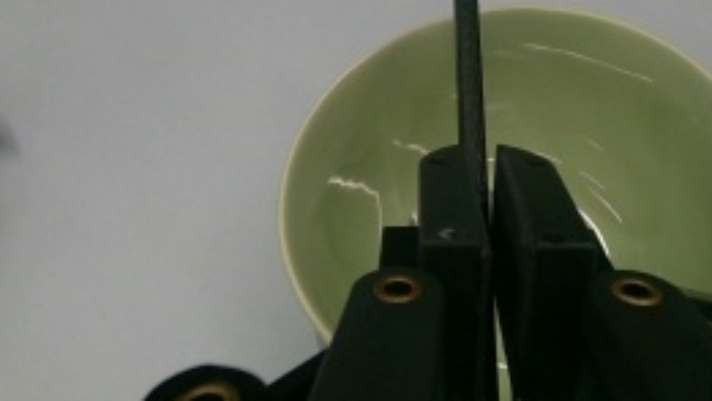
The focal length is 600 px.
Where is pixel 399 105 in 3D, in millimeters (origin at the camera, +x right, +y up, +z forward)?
(14, 31, 190)

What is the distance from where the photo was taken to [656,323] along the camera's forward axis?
0.201 feet

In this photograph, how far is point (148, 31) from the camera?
320 millimetres

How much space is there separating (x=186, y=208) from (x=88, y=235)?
41 millimetres

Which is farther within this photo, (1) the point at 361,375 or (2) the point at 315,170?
(2) the point at 315,170

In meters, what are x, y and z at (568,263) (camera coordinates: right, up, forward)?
(0.026, -0.008, 0.071)

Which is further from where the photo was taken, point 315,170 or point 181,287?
point 181,287

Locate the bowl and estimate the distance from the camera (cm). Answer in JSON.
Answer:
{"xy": [664, 121], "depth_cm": 16.5}

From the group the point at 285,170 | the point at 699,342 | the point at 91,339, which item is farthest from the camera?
the point at 91,339

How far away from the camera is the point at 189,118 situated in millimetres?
279

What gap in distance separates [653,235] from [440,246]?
0.426ft

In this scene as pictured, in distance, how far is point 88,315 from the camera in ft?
0.772

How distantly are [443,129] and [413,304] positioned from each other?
14.3 cm

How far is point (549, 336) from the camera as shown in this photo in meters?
0.074

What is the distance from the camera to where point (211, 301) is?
8.94 inches

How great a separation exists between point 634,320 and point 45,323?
0.752ft

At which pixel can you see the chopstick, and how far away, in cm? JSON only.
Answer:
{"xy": [465, 15], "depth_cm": 12.4}

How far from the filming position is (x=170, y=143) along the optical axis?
274 millimetres

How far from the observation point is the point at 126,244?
249 mm
